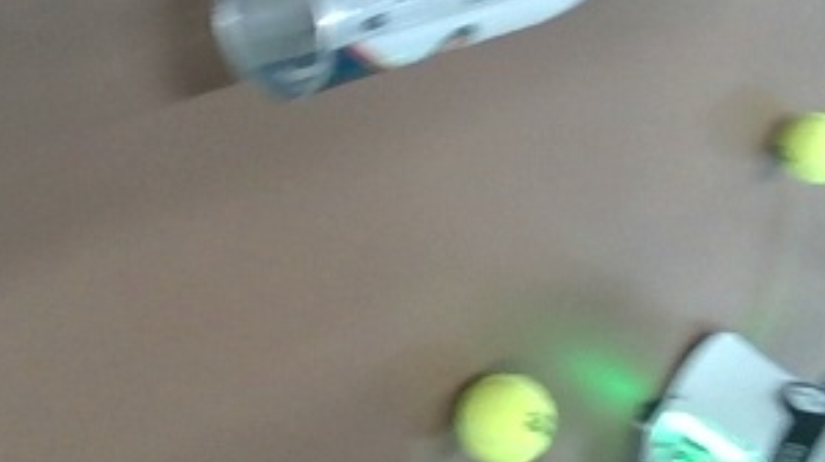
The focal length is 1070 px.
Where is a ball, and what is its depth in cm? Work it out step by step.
Location: (504, 416)
Opposite edges: (455, 422), (556, 422)
Size in the image = 556 − 455 = 101 px
True size ≈ 7.3 cm
Distance = focal length × true size / size in the image = 1070 × 7.3 / 101 = 77.3 cm
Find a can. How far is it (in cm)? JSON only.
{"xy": [331, 4], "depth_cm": 46.6}
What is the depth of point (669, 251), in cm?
94.7
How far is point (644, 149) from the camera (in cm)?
84.9
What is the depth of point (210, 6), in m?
0.50
